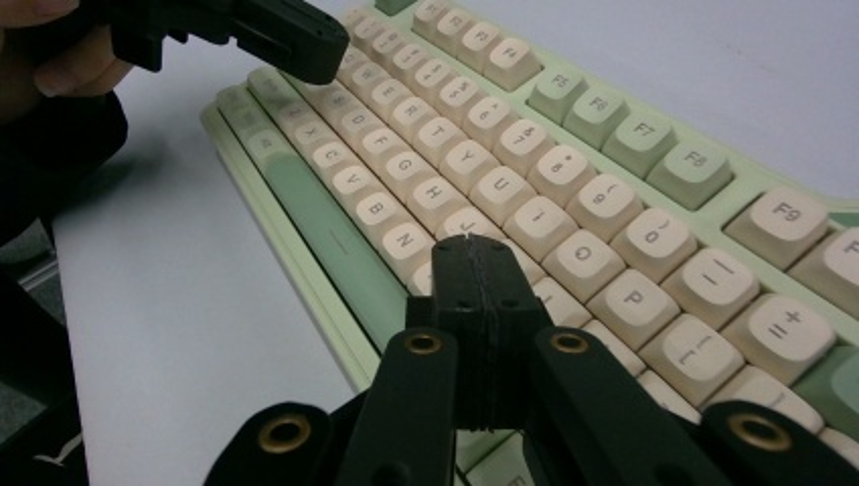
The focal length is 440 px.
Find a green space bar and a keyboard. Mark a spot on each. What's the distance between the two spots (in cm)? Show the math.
Green space bar: pixel (367, 286), depth ~ 14.4 cm
Keyboard: pixel (687, 258), depth ~ 12.5 cm
Offset in the image plane ~ 9.5 cm
Depth offset = 14.4 - 12.5 = 1.9 cm
Straight-line distance = sqrt(offset in the image plane**2 + depth offset**2) = sqrt(9.5**2 + 1.9**2) = 9.7 cm
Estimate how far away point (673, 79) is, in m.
0.209
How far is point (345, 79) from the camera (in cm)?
21.3
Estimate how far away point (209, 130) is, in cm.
22.2
